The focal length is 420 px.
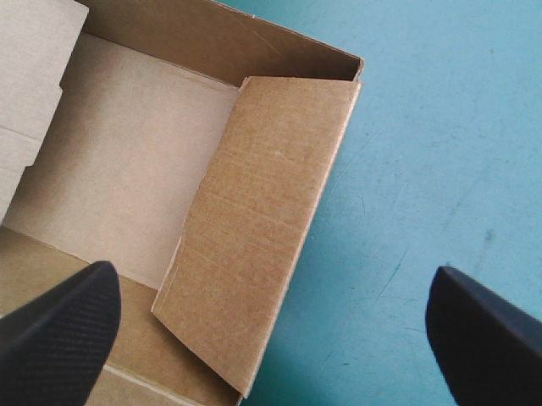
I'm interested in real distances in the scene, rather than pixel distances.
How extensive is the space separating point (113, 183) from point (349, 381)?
0.240 metres

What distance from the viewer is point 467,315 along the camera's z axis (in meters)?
0.101

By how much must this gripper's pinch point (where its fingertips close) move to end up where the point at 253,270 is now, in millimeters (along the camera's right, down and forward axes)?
(-10, 12, 89)

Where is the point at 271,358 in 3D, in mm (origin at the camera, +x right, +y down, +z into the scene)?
(1, 133, 320)

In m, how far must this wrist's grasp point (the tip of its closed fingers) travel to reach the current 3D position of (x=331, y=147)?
0.100

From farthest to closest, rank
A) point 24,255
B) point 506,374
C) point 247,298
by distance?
point 24,255, point 247,298, point 506,374

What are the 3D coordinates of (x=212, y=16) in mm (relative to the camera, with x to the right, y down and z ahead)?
(-33, -95, 240)

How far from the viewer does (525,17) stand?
13.13 inches

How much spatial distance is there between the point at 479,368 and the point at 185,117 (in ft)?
0.960

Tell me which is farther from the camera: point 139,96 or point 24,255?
point 139,96

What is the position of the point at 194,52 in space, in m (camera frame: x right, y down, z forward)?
(-0.056, -0.096, 0.309)

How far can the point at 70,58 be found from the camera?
1.174 ft

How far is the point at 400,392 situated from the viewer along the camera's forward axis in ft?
1.018

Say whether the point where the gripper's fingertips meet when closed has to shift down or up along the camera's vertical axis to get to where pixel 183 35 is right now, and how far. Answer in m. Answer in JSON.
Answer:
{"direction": "up", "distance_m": 0.133}

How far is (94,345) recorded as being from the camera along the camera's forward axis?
10.6 cm

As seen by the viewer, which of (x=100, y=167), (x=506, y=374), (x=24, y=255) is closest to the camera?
(x=506, y=374)

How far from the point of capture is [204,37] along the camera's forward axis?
274 mm

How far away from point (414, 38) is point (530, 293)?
214mm

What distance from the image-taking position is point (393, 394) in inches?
12.22

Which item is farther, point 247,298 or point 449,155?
point 449,155

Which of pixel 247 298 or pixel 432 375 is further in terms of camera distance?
pixel 432 375

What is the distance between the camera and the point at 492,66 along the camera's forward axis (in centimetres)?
33.1

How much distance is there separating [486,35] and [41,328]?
363 millimetres

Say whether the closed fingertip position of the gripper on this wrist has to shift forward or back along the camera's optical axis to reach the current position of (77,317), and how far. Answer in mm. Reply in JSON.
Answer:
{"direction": "back", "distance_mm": 25}

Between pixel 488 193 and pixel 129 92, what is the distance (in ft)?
0.974

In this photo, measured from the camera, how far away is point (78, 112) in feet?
1.155

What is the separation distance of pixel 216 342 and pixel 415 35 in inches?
10.93
